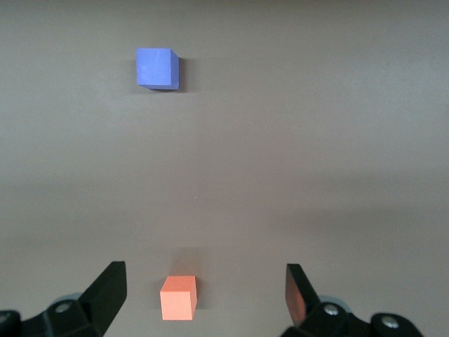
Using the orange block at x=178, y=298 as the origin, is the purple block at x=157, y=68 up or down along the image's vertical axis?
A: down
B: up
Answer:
B
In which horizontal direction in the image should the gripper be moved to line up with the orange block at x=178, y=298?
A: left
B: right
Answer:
A
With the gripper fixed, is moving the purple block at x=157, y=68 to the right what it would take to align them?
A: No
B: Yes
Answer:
B
